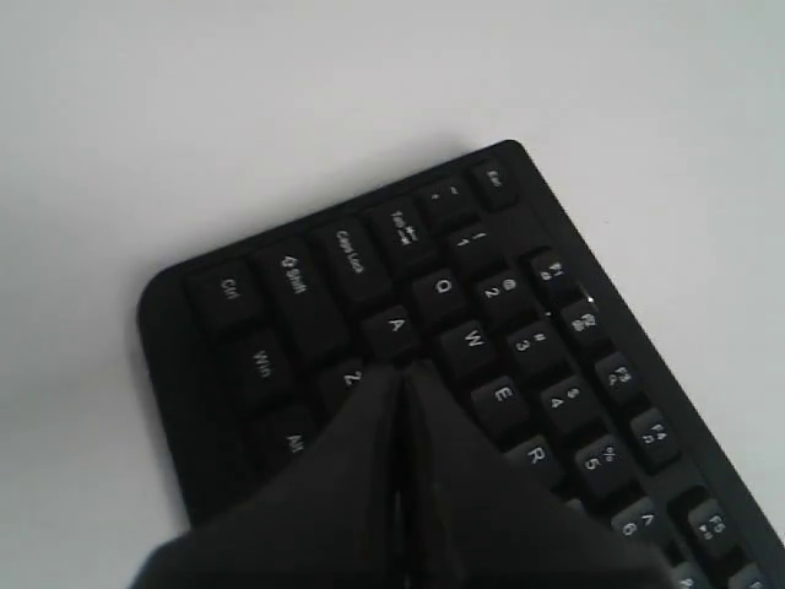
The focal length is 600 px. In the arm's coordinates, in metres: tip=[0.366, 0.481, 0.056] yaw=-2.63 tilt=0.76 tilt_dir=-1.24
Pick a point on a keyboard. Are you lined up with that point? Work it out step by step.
Keyboard: at (459, 266)
Going straight down, the gripper lands at: (355, 465)
Error right in the image ≈ 0.029 m
Error up in the image ≈ 0.060 m
Image right, in the arm's axes = (cos(yaw), sin(yaw)) = (cos(-2.63), sin(-2.63)) = (-0.872, -0.490)
Image up, in the arm's axes = (-sin(yaw), cos(yaw)) = (0.490, -0.872)
Move = error right · image right + error up · image up = 0.029 · (-0.872, -0.490) + 0.060 · (0.490, -0.872) = (0.004, -0.067) m
Target = tip + move = (0.366, 0.481) + (0.004, -0.067) = (0.370, 0.414) m
Distance to move = √(0.004² + (-0.067)²) = 0.067 m
Lined up (within 0.02 m)? 0.067 ≥ 0.02, so no
